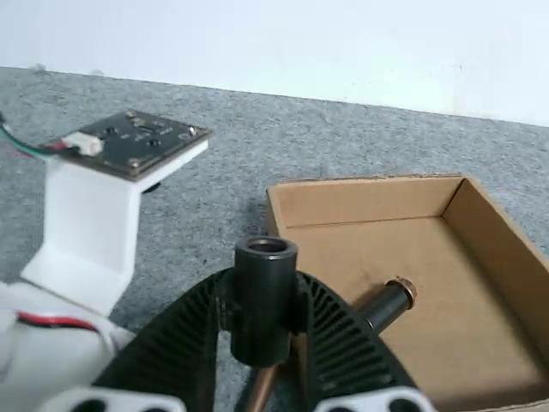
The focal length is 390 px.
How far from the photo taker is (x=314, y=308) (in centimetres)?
10.5

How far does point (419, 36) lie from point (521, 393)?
331 mm

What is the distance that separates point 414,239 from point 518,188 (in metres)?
0.142

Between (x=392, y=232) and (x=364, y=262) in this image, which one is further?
(x=392, y=232)

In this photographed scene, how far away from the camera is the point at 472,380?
206mm

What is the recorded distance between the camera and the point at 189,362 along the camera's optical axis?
0.275 ft

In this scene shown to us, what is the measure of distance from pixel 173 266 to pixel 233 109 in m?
0.210

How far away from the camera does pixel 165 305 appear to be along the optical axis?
0.723ft

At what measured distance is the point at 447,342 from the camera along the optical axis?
0.222 meters

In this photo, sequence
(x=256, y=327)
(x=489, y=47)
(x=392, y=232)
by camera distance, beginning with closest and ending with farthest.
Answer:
(x=256, y=327) → (x=392, y=232) → (x=489, y=47)

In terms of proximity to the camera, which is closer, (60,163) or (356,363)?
(356,363)

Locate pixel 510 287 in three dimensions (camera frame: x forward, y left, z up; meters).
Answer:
(0.242, -0.141, -0.051)

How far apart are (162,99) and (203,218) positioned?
0.181 metres

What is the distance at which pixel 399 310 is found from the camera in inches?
8.66

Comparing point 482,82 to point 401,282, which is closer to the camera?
point 401,282

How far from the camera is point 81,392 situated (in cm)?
7.0

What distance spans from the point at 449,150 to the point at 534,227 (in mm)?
112

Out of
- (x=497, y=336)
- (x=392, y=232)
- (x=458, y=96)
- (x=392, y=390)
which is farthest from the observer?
(x=458, y=96)

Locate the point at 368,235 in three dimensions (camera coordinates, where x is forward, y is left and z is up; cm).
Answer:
(27.9, -6.1, -2.1)

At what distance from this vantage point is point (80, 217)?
12.1 centimetres

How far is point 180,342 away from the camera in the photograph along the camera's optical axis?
8.9 centimetres

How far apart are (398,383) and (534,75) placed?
456 millimetres

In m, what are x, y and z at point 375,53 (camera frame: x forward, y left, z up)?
(0.406, -0.096, 0.160)
